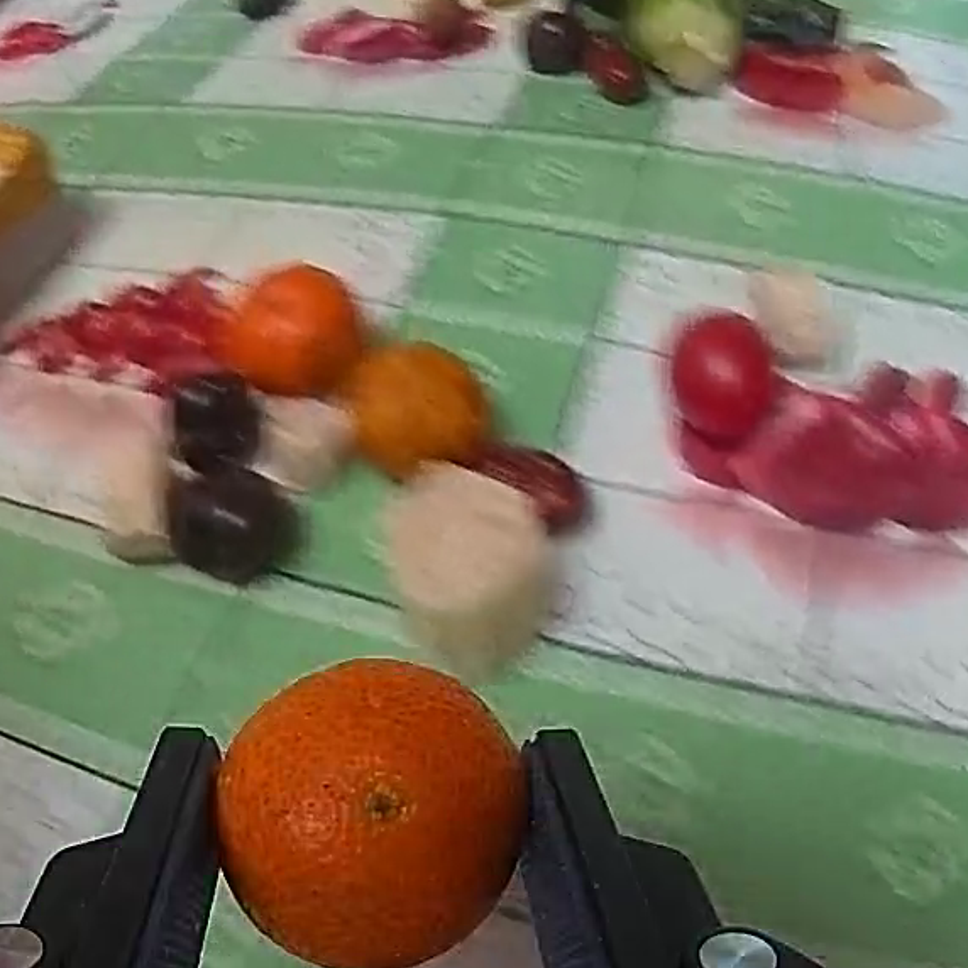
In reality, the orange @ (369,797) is 3.2 cm wide.
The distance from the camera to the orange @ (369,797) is 9.6 cm.
